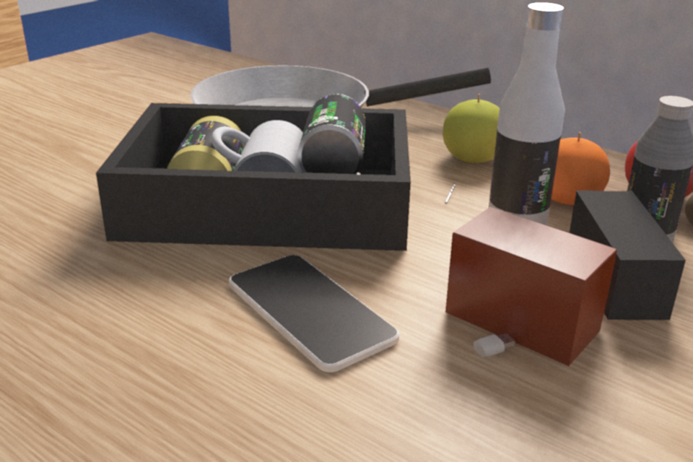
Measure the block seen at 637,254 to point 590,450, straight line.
~18.9cm
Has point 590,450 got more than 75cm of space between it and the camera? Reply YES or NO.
NO
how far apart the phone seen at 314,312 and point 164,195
~20.2cm
